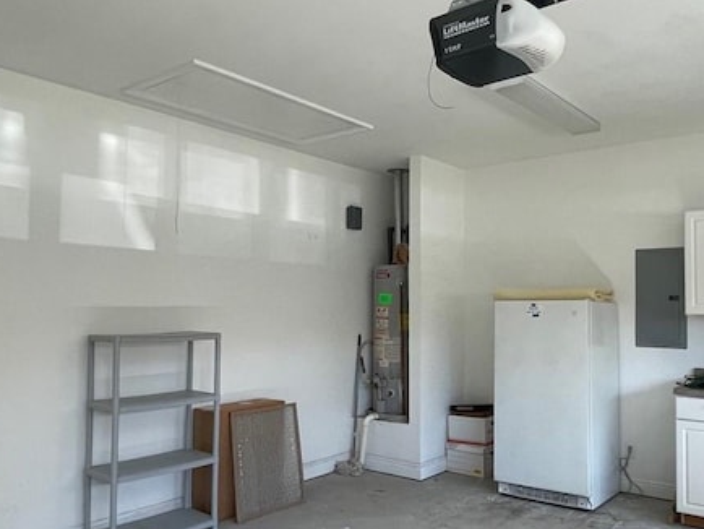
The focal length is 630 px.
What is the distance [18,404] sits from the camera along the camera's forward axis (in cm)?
380

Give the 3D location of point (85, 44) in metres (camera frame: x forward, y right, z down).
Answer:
(3.40, -1.35, -1.13)

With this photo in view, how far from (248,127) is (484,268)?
2.50m

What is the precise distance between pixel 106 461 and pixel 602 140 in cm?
422

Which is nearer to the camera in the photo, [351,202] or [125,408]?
[125,408]

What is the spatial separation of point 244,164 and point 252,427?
1.98 meters

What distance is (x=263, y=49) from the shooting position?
3343 millimetres

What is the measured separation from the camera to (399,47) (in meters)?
3.25

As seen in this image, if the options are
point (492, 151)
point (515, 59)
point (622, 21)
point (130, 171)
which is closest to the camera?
point (515, 59)

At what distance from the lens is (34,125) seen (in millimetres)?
3919

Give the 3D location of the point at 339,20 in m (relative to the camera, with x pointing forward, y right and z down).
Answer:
(2.98, -0.05, -1.14)

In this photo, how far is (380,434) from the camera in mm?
5567

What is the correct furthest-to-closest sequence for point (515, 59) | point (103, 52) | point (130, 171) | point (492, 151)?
1. point (492, 151)
2. point (130, 171)
3. point (103, 52)
4. point (515, 59)

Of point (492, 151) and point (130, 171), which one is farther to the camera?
point (492, 151)

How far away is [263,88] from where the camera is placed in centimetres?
387

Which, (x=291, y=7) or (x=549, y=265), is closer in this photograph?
(x=291, y=7)

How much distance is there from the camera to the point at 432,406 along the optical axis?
5.46 metres

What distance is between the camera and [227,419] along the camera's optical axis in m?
4.50

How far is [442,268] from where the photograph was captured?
571cm

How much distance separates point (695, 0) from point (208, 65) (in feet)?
8.11

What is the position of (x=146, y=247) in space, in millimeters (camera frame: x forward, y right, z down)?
(4390, -1357, -114)

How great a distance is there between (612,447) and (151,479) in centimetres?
333

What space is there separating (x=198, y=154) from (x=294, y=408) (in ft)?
6.63
